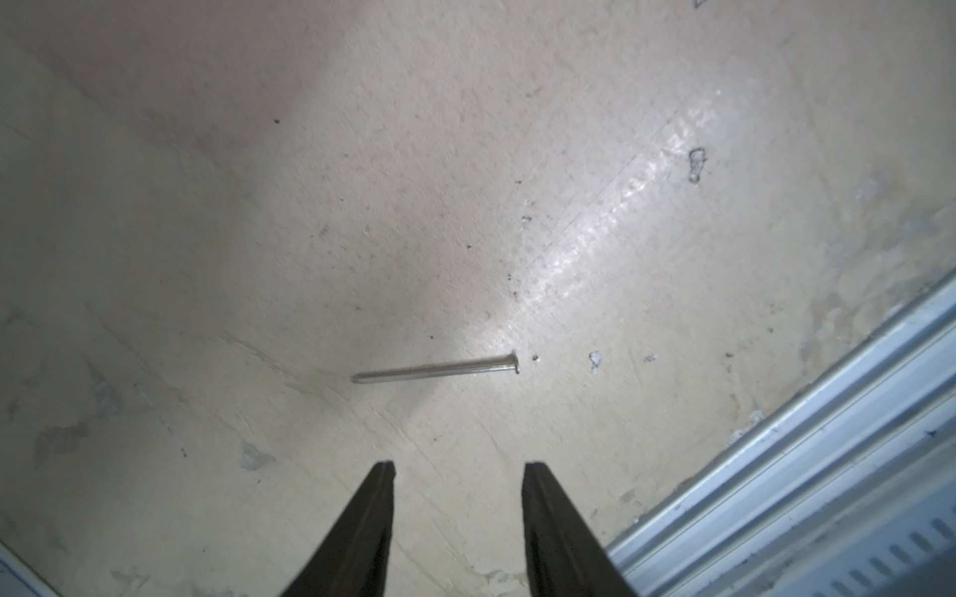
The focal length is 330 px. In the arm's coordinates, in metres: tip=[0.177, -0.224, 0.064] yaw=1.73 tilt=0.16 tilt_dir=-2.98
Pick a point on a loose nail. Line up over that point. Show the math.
Loose nail: pixel (434, 369)
Where the gripper would land: (465, 375)
Error right in the picture ≈ -0.013 m
Error up in the picture ≈ 0.002 m
Picture right, in the arm's axes = (cos(yaw), sin(yaw)) = (cos(1.73), sin(1.73)) = (-0.159, 0.987)
Picture up, in the arm's axes = (-sin(yaw), cos(yaw)) = (-0.987, -0.159)
Move = error right * picture right + error up * picture up = -0.013 * (-0.159, 0.987) + 0.002 * (-0.987, -0.159) = (0.000, -0.013) m
Goal = tip + move = (0.177, -0.224) + (0.000, -0.013) = (0.177, -0.237) m
Distance to move = sqrt(0.000^2 + (-0.013)^2) = 0.013 m
Lined up already (within 0.02 m)? 0.013 < 0.02, so yes
